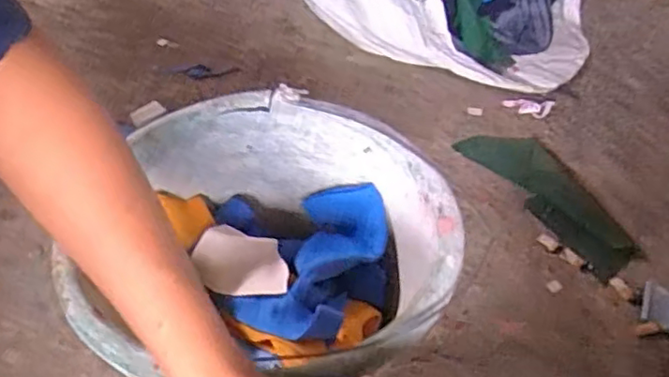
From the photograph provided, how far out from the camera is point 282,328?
1.379 feet

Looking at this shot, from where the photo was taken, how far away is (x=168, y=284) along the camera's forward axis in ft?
0.920

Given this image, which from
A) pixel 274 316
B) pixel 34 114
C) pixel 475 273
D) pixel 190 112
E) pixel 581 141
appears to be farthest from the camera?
pixel 581 141

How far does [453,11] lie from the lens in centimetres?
78.3

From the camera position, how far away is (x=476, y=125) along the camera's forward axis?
707 millimetres

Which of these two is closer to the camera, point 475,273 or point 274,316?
point 274,316

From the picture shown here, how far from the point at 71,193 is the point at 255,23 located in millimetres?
621

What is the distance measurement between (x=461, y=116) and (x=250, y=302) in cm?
37.5

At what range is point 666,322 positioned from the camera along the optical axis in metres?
0.534

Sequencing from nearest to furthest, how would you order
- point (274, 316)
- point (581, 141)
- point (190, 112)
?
point (274, 316), point (190, 112), point (581, 141)

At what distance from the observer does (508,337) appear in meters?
0.530

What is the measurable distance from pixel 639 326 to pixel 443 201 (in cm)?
24.3

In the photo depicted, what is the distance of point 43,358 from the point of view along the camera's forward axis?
510 mm

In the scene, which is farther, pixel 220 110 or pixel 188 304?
pixel 220 110

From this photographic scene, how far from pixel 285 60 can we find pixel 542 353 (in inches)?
17.86

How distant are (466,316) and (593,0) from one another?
58.3 cm

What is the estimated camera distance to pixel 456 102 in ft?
2.376

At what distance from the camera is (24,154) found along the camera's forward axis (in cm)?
28.1

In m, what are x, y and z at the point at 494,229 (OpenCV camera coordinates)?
(0.155, 0.039, 0.601)

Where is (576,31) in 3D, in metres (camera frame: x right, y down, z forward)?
(0.325, -0.211, 0.833)

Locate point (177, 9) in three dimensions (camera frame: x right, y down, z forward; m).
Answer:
(-0.225, -0.256, 0.889)

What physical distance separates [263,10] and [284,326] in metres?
0.587

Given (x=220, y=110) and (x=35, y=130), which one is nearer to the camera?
(x=35, y=130)
